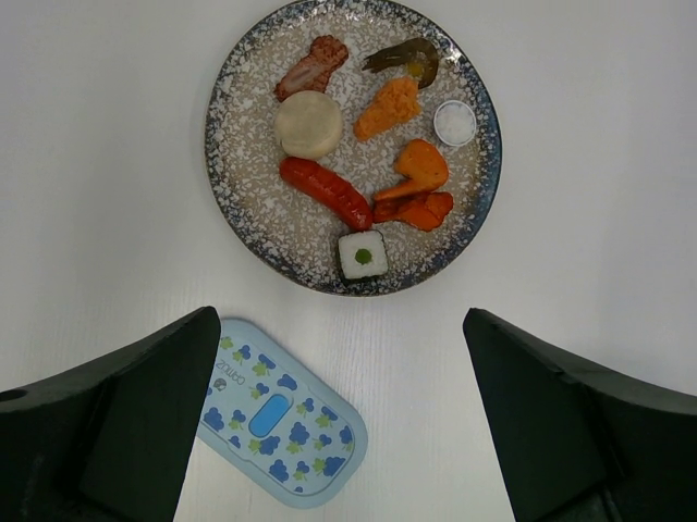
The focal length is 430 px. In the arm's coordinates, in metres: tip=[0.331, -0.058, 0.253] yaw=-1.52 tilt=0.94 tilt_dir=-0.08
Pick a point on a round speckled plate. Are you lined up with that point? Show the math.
Round speckled plate: pixel (281, 225)
Going straight down, the gripper lands at: (297, 302)
Error right in the image ≈ -0.017 m
Error up in the image ≈ 0.068 m
Image right, in the arm's axes = (cos(yaw), sin(yaw)) = (cos(-1.52), sin(-1.52)) = (0.051, -0.999)
Image up, in the arm's axes = (-sin(yaw), cos(yaw)) = (0.999, 0.051)
Move = error right × image right + error up × image up = -0.017 × (0.051, -0.999) + 0.068 × (0.999, 0.051) = (0.067, 0.020) m
Goal = tip + move = (0.331, -0.058) + (0.067, 0.020) = (0.398, -0.038) m
Distance to move = √(0.067² + 0.020²) = 0.070 m
Lined up (within 0.02 m)? 0.070 ≥ 0.02, so no
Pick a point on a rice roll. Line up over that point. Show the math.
Rice roll: pixel (362, 249)
Going straight down, the gripper lands at: (297, 302)
Error right in the image ≈ 0.052 m
Error up in the image ≈ 0.046 m
Image right, in the arm's axes = (cos(yaw), sin(yaw)) = (cos(-1.52), sin(-1.52)) = (0.051, -0.999)
Image up, in the arm's axes = (-sin(yaw), cos(yaw)) = (0.999, 0.051)
Move = error right × image right + error up × image up = 0.052 × (0.051, -0.999) + 0.046 × (0.999, 0.051) = (0.049, -0.050) m
Goal = tip + move = (0.331, -0.058) + (0.049, -0.050) = (0.380, -0.108) m
Distance to move = √(0.049² + (-0.050)²) = 0.070 m
Already lined up (within 0.02 m)? 0.070 ≥ 0.02, so no
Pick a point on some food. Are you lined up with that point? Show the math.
Food: pixel (310, 75)
Going straight down, the gripper lands at: (297, 302)
Error right in the image ≈ 0.005 m
Error up in the image ≈ 0.202 m
Image right, in the arm's axes = (cos(yaw), sin(yaw)) = (cos(-1.52), sin(-1.52)) = (0.051, -0.999)
Image up, in the arm's axes = (-sin(yaw), cos(yaw)) = (0.999, 0.051)
Move = error right × image right + error up × image up = 0.005 × (0.051, -0.999) + 0.202 × (0.999, 0.051) = (0.202, 0.005) m
Goal = tip + move = (0.331, -0.058) + (0.202, 0.005) = (0.533, -0.053) m
Distance to move = √(0.202² + 0.005²) = 0.202 m
Lined up (within 0.02 m)? 0.202 ≥ 0.02, so no
